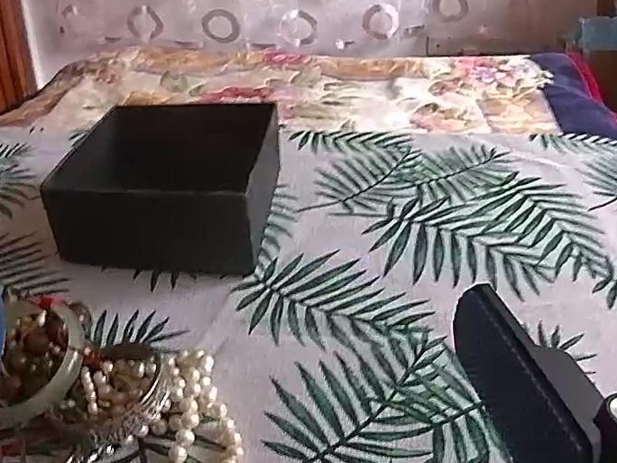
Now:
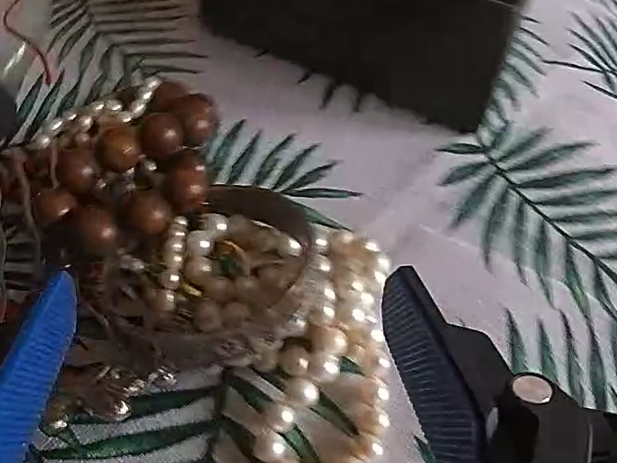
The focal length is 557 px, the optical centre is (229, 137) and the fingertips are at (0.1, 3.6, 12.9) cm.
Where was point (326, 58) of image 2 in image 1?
[145, 259]
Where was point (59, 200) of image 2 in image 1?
[12, 381]
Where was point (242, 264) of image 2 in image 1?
[128, 384]
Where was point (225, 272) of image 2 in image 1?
[120, 389]
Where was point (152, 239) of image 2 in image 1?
[73, 384]
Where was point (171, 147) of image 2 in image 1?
[66, 335]
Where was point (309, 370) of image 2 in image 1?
[184, 424]
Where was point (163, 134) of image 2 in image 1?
[59, 329]
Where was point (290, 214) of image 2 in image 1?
[149, 351]
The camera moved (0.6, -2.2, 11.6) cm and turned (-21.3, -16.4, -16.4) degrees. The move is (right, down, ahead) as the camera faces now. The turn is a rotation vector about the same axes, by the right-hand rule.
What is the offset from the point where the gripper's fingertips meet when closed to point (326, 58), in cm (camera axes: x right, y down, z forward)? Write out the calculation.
Match in image 1: (145, 259)
Lens distortion: too large to triangulate
Depth ≈ 20.9 cm
Right of the camera = (x − centre x) × depth ÷ focal length = (326 − 229) × 20.9 ÷ 557 = 3.6 cm
Down from the camera = (y − centre y) × depth ÷ focal length = (58 − 137) × 20.9 ÷ 557 = -3.0 cm
Offset = (right, down, depth) − fingertips = (3.6, -3.0, 20.9) − (0.1, 3.6, 12.9) = (3.5, -6.6, 8.0) cm
Between the fingers? no
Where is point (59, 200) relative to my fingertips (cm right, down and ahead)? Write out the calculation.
Match in image 1: (12, 381)
Lens distortion: too large to triangulate
Depth ≈ 15.4 cm
Right of the camera ≈ -4.9 cm
Down from the camera ≈ 1.8 cm
Offset = (right, down, depth) − fingertips = (-4.9, 1.8, 15.4) − (0.1, 3.6, 12.9) = (-5.0, -1.8, 2.5) cm
Between the fingers? no
